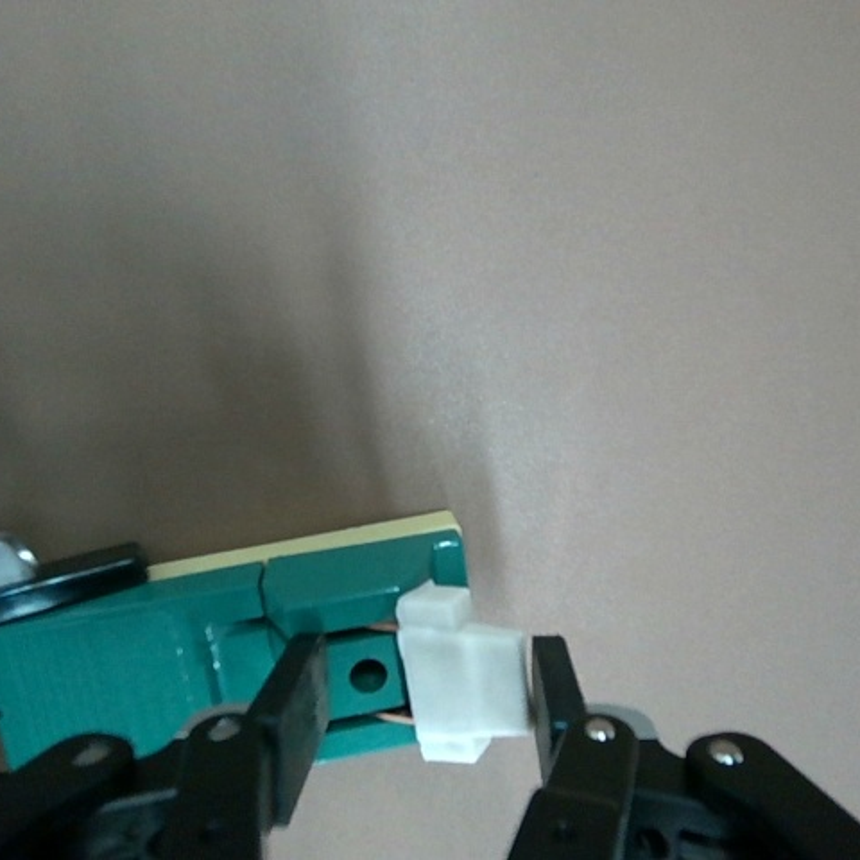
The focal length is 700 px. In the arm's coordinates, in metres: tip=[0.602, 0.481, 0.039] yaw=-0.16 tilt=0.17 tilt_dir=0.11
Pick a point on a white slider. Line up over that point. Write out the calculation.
White slider: at (463, 692)
Where the gripper would land: (421, 685)
Gap right in the image: about 0.009 m
Gap up in the image: about 0.001 m
Image right, in the arm's axes = (cos(yaw), sin(yaw)) = (cos(-0.16), sin(-0.16)) = (0.987, -0.159)
Image up, in the arm's axes = (-sin(yaw), cos(yaw)) = (0.159, 0.987)
Move = gap right * image right + gap up * image up = 0.009 * (0.987, -0.159) + 0.001 * (0.159, 0.987) = (0.009, 0.000) m
Target = tip + move = (0.602, 0.481) + (0.009, 0.000) = (0.611, 0.481) m
Distance to move = sqrt(0.009^2 + 0.000^2) = 0.009 m
Already lined up (within 0.02 m)? 0.009 < 0.02, so yes
